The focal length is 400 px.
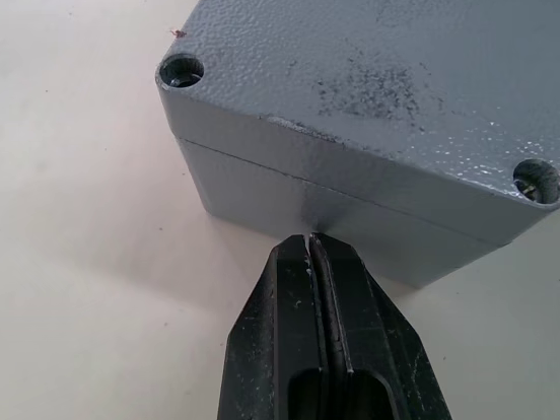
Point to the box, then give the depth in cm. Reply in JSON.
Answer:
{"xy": [391, 126], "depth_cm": 6.8}

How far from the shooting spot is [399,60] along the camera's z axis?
74 mm

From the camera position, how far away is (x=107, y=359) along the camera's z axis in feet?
0.368

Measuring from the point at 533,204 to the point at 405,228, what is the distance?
0.025 meters

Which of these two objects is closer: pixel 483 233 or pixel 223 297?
pixel 483 233

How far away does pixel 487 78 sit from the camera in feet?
0.240

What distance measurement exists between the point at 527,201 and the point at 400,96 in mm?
27

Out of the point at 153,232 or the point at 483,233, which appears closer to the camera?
the point at 483,233

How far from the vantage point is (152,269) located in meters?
0.123

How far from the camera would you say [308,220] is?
9.4 cm

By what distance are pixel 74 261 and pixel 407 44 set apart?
0.113 meters

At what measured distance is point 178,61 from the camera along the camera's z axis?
70 millimetres

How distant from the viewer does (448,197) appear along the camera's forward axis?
0.231 ft

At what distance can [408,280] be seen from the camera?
10.9 cm

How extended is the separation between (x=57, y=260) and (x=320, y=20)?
10.7 cm

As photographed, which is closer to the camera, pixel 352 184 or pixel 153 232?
pixel 352 184

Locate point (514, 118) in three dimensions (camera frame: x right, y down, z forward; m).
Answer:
(0.041, -0.016, 0.070)

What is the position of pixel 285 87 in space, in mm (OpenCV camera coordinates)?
(1, -21, 69)
